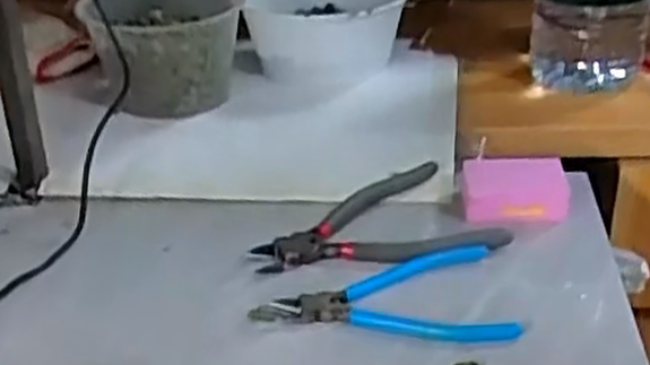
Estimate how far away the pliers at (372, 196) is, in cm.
65.4
